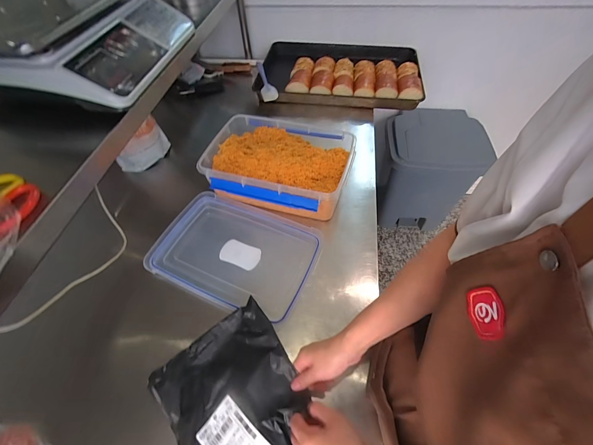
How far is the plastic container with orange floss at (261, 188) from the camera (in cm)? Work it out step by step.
Endpoints: (205, 150), (346, 180)
Actual size ≈ 38.4 cm
Apparent size = sqrt((346 - 205)^2 + (180 - 150)^2) = 144 px
Focal length ≈ 270 px
Depth = focal length * actual size / apparent size = 270 * 38.4 / 144 = 72.0 cm
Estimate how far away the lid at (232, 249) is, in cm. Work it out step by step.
Endpoints: (164, 230), (302, 286)
Actual size ≈ 35.1 cm
Apparent size = sqrt((302 - 164)^2 + (286 - 230)^2) = 149 px
Depth = focal length * actual size / apparent size = 270 * 35.1 / 149 = 63.6 cm
